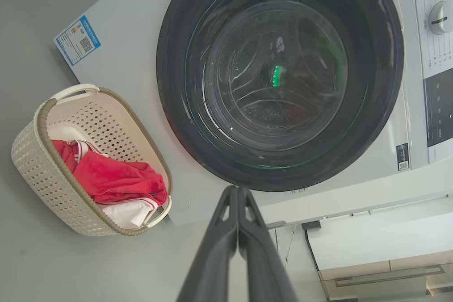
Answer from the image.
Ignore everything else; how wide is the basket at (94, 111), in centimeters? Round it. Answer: 23 cm
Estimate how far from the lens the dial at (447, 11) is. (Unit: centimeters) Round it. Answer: 31 cm
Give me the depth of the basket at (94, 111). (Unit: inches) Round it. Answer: 18 in
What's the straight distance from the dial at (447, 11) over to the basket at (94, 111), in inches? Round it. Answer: 26 in
